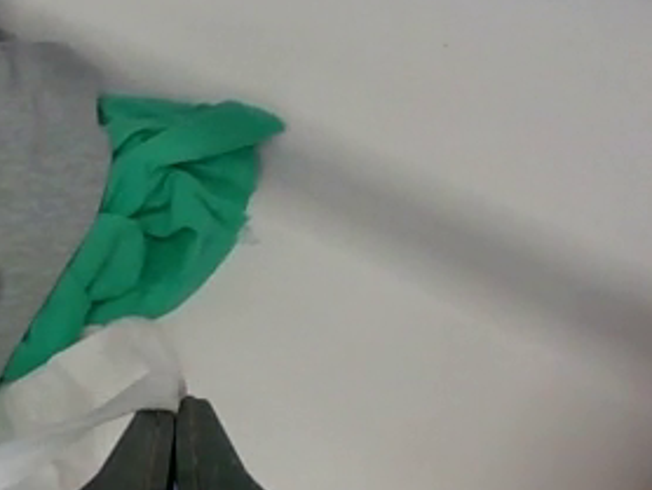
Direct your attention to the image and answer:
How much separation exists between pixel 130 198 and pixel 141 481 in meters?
0.40

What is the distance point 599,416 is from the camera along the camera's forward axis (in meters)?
0.50

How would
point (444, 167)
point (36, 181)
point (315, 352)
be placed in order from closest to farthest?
point (36, 181)
point (315, 352)
point (444, 167)

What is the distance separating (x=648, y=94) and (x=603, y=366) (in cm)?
17.6

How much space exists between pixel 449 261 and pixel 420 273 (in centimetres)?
1.8

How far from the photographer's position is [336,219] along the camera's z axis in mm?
542

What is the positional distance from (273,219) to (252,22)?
140mm

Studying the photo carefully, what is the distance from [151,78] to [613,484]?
0.35m

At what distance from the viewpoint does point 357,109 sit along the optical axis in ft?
1.88

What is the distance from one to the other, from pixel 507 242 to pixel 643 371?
100 millimetres

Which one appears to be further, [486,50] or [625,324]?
[486,50]

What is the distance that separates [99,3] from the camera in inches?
23.52

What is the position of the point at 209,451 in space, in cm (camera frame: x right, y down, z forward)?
(-1.5, 2.7, 11.7)

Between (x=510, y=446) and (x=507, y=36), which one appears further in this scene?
(x=507, y=36)

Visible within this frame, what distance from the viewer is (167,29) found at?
23.29 inches

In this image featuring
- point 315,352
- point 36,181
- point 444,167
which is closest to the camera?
point 36,181

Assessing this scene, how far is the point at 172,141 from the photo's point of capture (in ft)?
1.64

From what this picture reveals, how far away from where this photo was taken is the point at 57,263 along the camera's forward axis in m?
0.46

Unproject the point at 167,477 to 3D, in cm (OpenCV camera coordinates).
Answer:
(-1.9, 2.8, 10.7)

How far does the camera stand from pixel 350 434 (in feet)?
1.60

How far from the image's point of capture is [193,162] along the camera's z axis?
517mm

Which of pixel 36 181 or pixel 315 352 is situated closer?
pixel 36 181

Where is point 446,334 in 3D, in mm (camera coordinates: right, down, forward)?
(65, 50, 516)
